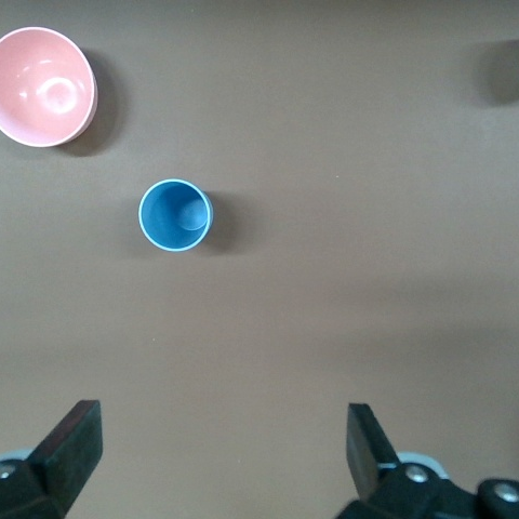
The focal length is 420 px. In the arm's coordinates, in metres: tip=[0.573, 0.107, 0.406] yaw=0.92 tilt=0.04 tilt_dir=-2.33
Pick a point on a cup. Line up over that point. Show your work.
Cup: at (174, 211)
Where the gripper would land: (255, 271)
Error right in the image ≈ -0.107 m
Error up in the image ≈ 0.082 m
Image right, in the arm's axes = (cos(yaw), sin(yaw)) = (cos(0.92), sin(0.92)) = (0.606, 0.796)
Image up, in the arm's axes = (-sin(yaw), cos(yaw)) = (-0.796, 0.606)
Move = error right · image right + error up · image up = -0.107 · (0.606, 0.796) + 0.082 · (-0.796, 0.606) = (-0.130, -0.035) m
Target = tip + move = (0.573, 0.107) + (-0.130, -0.035) = (0.443, 0.072) m
Distance to move = √((-0.130)² + (-0.035)²) = 0.135 m
Lined up before moving (within 0.02 m)? 0.135 ≥ 0.02, so no
